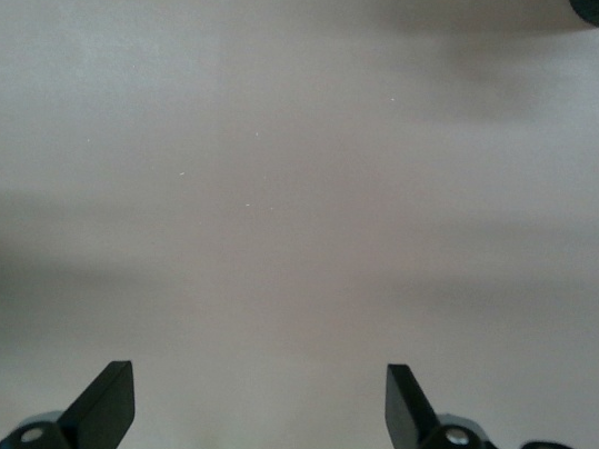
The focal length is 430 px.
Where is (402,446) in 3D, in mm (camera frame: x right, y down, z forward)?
(30, 65, 127)

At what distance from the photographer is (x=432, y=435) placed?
109 mm

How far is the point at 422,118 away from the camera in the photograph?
0.54 m

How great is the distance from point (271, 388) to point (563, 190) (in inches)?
19.10

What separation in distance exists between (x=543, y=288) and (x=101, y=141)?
62.5 cm

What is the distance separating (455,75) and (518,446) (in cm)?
54.8

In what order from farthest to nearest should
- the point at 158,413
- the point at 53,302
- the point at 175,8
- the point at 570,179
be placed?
the point at 158,413 > the point at 53,302 > the point at 570,179 > the point at 175,8

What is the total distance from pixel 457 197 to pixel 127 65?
454 millimetres

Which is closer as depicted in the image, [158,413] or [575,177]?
[575,177]

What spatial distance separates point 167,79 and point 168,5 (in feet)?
0.29

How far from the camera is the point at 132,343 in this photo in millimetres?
631

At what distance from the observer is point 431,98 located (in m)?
0.53

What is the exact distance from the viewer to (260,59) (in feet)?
1.73

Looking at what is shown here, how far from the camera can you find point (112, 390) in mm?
132

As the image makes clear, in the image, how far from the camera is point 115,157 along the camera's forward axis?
563mm

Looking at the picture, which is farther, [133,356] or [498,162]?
[133,356]

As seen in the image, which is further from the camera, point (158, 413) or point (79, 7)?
point (158, 413)

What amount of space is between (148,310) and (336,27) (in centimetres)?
45.9

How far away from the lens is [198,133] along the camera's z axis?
55.2 cm

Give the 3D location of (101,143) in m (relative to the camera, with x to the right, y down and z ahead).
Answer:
(-0.261, -0.106, 0.559)

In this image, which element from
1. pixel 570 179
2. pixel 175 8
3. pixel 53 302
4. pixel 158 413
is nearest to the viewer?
pixel 175 8

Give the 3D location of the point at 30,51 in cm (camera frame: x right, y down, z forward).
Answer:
(-34.2, -22.0, 53.3)

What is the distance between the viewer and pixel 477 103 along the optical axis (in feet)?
1.74
